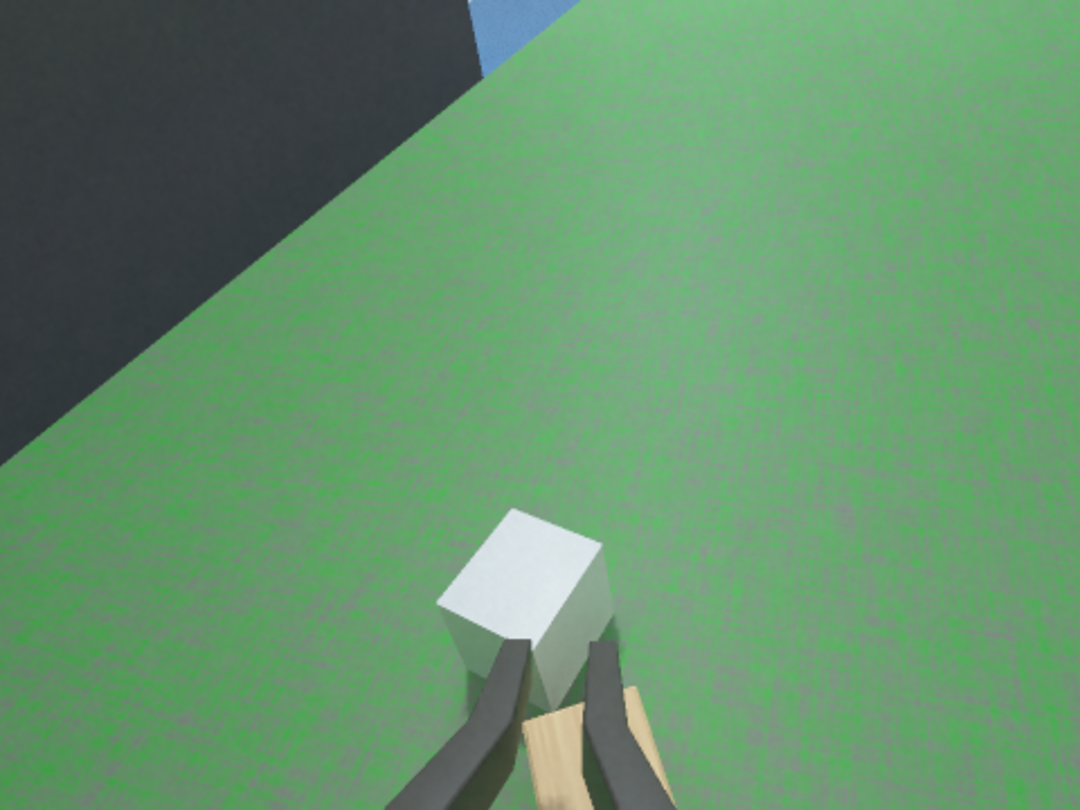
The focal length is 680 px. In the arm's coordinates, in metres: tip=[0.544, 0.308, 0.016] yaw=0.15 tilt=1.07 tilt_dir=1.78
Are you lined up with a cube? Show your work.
Cube: pixel (563, 754)
Going straight down, the gripper lands at: (581, 735)
Error right in the image ≈ -0.004 m
Error up in the image ≈ -0.004 m
Image right, in the arm's axes = (cos(yaw), sin(yaw)) = (cos(0.15), sin(0.15)) = (0.989, 0.149)
Image up, in the arm's axes = (-sin(yaw), cos(yaw)) = (-0.149, 0.989)
Move = error right × image right + error up × image up = -0.004 × (0.989, 0.149) + (-0.004) × (-0.149, 0.989) = (-0.003, -0.005) m
New position = tip + move = (0.544, 0.308) + (-0.003, -0.005) = (0.541, 0.303) m
Distance to move = √((-0.003)² + (-0.005)²) = 0.006 m
Lined up (within 0.02 m)? 0.006 < 0.02, so yes
